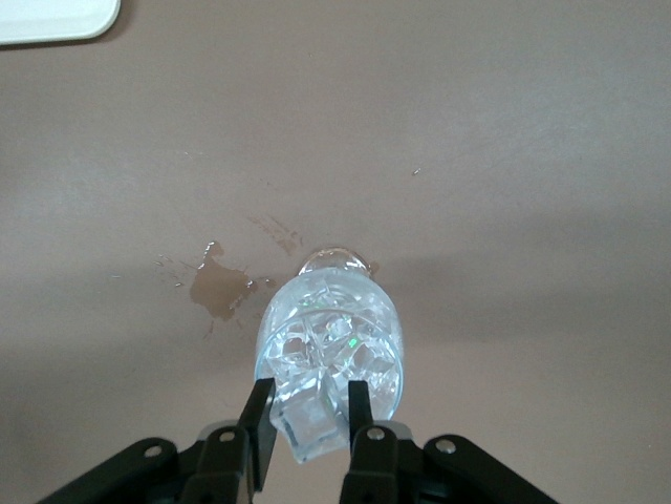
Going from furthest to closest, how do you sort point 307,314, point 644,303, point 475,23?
point 644,303
point 475,23
point 307,314

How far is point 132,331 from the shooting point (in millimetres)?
372

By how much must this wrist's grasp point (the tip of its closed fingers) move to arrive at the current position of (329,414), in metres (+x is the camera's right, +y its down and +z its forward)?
(0.007, 0.009, 0.009)

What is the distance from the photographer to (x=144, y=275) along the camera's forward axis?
36.5 cm

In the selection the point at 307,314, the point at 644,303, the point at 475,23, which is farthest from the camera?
the point at 644,303

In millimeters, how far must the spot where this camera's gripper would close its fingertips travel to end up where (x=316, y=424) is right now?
15

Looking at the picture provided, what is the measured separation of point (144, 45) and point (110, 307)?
0.231 metres

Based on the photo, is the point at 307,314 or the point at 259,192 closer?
the point at 307,314

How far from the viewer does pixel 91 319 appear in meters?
0.371

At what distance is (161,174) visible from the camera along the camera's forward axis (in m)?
0.353

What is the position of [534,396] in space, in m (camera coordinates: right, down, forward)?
(0.185, 0.134, 0.379)

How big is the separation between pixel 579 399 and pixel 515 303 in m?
0.114

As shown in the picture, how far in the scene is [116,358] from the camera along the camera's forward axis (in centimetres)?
37.6

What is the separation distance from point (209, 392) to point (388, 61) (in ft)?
1.106

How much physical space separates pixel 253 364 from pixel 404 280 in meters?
0.159

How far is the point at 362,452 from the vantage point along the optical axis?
108 millimetres

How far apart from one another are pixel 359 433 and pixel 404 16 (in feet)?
1.104

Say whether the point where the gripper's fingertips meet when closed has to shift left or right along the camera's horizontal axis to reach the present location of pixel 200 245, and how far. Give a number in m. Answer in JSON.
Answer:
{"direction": "left", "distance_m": 0.111}

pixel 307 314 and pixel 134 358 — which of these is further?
pixel 134 358

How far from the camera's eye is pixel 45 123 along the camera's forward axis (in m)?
0.348

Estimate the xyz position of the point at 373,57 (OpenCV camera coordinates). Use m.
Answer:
(0.030, -0.166, 0.341)

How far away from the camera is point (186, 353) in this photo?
37.5cm

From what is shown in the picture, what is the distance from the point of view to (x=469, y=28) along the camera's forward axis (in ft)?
1.108

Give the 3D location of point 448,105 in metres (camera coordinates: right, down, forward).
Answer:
(0.094, -0.127, 0.346)

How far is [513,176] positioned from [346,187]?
0.479 feet

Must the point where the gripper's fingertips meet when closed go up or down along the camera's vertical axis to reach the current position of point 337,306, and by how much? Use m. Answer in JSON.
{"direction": "up", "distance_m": 0.036}
